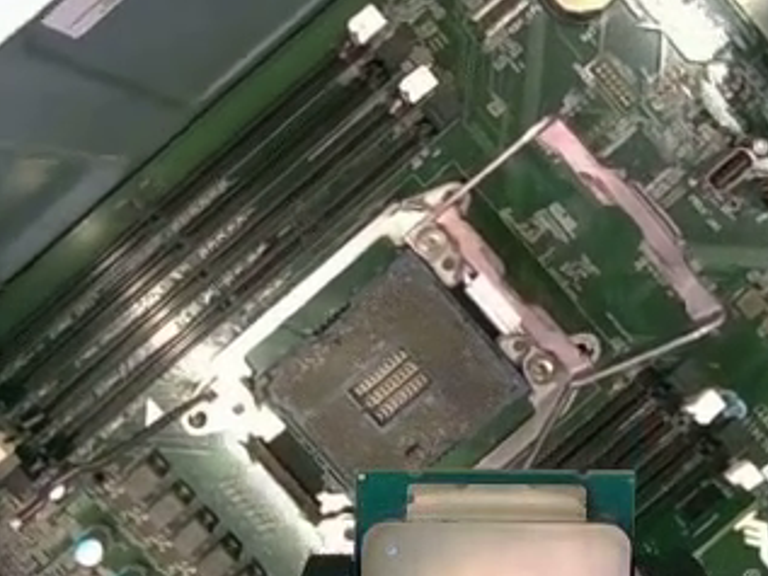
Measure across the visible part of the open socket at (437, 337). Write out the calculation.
Physical size ~ 7.7 cm
Edge pixels: (363, 228), (518, 456)
Size in the image = sqrt((518 - 363)**2 + (456 - 228)**2) = 276 px
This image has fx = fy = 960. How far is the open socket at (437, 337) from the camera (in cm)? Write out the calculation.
Depth = focal length * physical size / size in the image = 960 * 7.7 / 276 = 26.8 cm
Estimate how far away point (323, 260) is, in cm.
26.6
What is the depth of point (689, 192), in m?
0.271
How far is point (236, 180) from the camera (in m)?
0.266
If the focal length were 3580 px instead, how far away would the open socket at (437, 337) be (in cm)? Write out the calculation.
Depth = focal length * physical size / size in the image = 3580 * 7.7 / 276 = 99.9 cm
